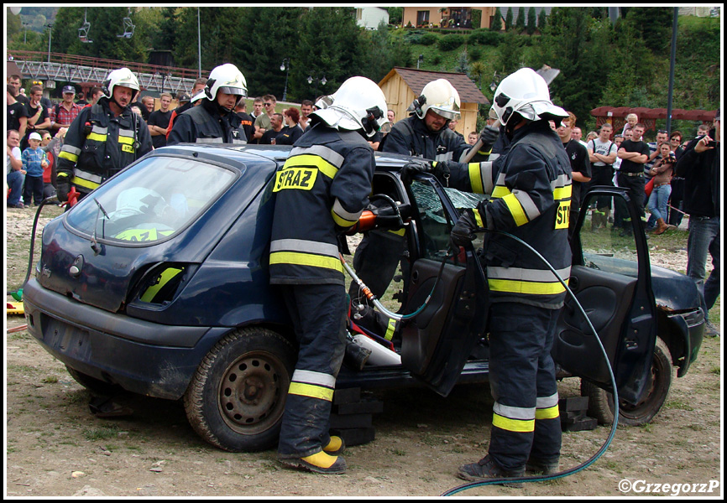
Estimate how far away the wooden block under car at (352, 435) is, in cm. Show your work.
Endpoints: (330, 435), (375, 433)
Real span ≈ 24.6 cm
Span in pixels = √((375 - 330)² + (435 - 433)²) = 45 px
Focal length ≈ 710 px
Depth = focal length · real span / span in pixels = 710 · 24.6 / 45 = 388.1 cm
